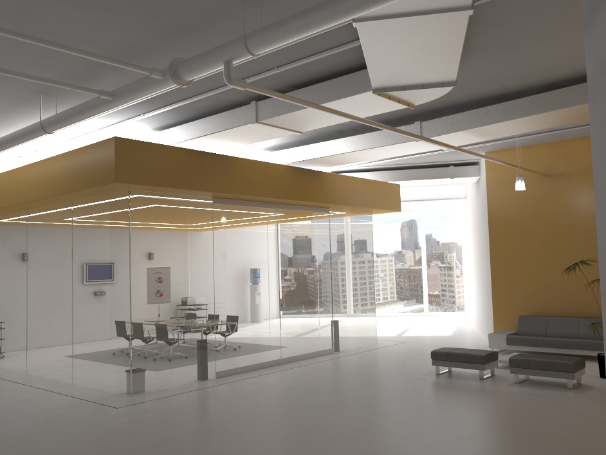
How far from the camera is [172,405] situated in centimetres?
831

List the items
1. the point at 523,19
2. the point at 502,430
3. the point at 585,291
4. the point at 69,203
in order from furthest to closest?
1. the point at 585,291
2. the point at 69,203
3. the point at 502,430
4. the point at 523,19

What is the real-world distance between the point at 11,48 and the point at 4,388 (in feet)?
20.7

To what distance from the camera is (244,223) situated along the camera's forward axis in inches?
436

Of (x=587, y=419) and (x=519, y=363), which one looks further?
(x=519, y=363)

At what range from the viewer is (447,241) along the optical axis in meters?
21.2

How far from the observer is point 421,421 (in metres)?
7.02

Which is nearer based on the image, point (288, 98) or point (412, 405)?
point (288, 98)

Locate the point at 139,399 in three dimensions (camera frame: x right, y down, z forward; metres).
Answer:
(-2.51, 2.64, 8.81)

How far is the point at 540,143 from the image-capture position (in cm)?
1244

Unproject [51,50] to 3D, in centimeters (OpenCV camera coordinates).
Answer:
(-287, -202, 655)

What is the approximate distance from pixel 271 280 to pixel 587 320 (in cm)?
640

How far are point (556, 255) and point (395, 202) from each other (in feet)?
13.0

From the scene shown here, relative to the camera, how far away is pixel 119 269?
9309 mm

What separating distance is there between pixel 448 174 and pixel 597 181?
9511 mm

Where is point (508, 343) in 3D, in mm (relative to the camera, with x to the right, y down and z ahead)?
(4248, 2406, 11728)

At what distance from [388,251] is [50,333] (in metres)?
13.5

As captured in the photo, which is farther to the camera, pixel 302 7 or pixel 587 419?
pixel 587 419

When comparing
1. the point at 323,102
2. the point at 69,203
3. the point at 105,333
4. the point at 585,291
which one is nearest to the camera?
the point at 323,102

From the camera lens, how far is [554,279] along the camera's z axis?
12.2 meters

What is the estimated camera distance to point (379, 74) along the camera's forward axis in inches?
256

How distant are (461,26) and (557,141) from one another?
8.10m

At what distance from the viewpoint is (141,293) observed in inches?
364
